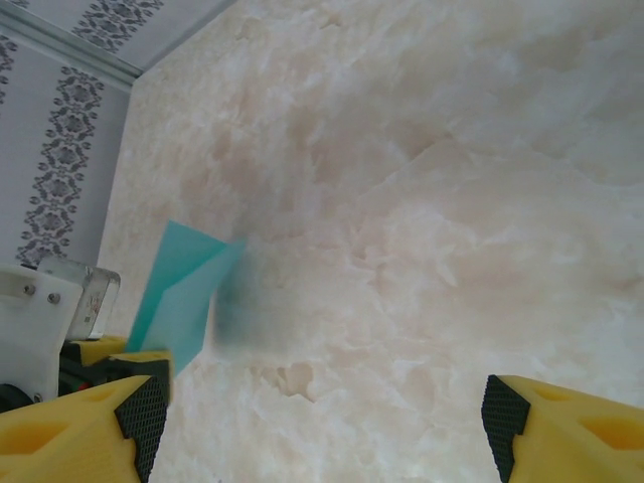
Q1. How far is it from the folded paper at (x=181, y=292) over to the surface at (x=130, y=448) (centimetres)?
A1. ~23.2 cm.

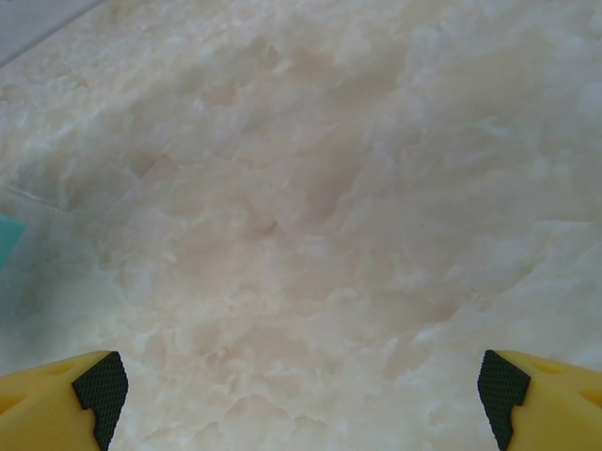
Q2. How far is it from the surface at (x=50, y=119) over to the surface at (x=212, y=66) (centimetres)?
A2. ~22.0 cm.

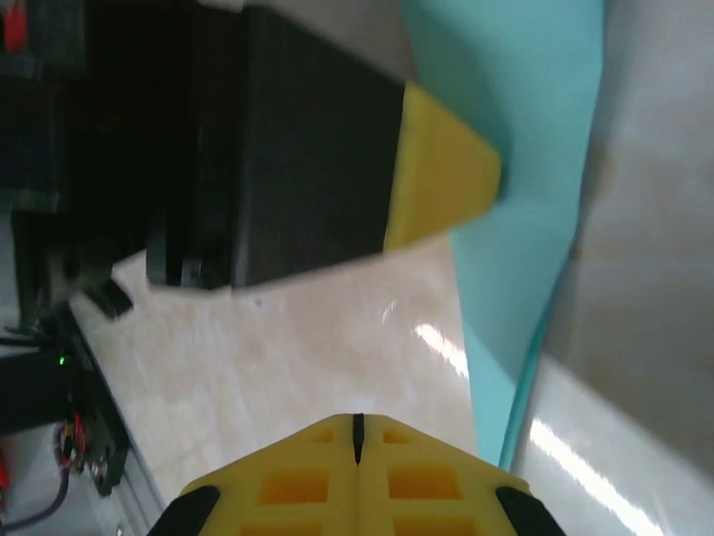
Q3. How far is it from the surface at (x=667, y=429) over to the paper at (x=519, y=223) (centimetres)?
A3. ~5.8 cm.

